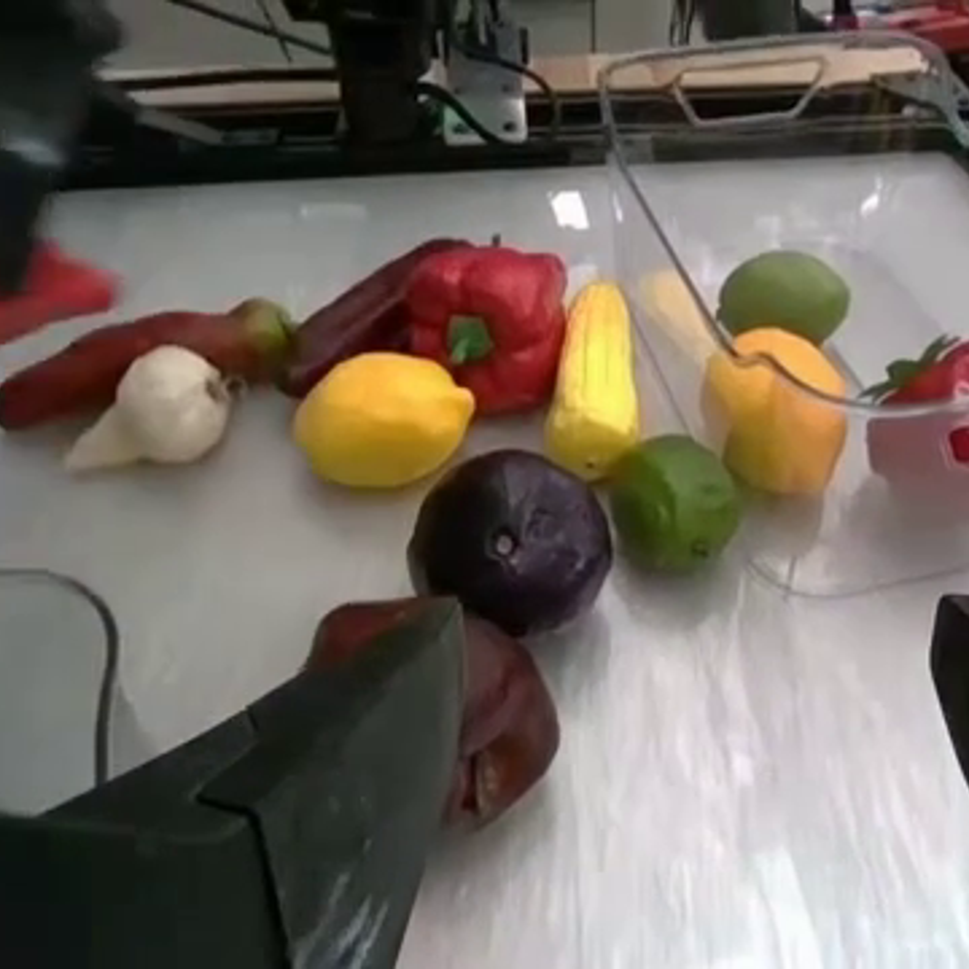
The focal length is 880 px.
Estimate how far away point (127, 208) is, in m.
0.52
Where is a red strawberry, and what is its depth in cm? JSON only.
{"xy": [959, 410], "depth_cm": 25.5}
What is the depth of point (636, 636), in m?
0.32
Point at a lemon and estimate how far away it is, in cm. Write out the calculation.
Location: (386, 421)
Opposite edges: (294, 422), (469, 422)
Size in pixels = 469 - 294 = 175 px
True size ≈ 6.9 cm
Distance = focal length × true size / size in pixels = 880 × 6.9 / 175 = 34.7 cm
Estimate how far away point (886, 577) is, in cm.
34.0
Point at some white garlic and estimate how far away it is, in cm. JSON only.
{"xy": [154, 410], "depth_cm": 35.5}
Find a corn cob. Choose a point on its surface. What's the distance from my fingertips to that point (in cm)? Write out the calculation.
Where the fingertips would meet: pixel (698, 642), depth ≈ 10.9 cm
Corn cob: pixel (596, 375), depth ≈ 36.4 cm
Ahead = object depth - fingertip depth = 36.4 - 10.9 = 25.5 cm
Right of the fingertips ≈ -1.8 cm
Down from the fingertips ≈ -6.7 cm
Distance = √(ahead² + right² + down²) = √(25.5² + (-1.8)² + (-6.7)²) = 26.4 cm
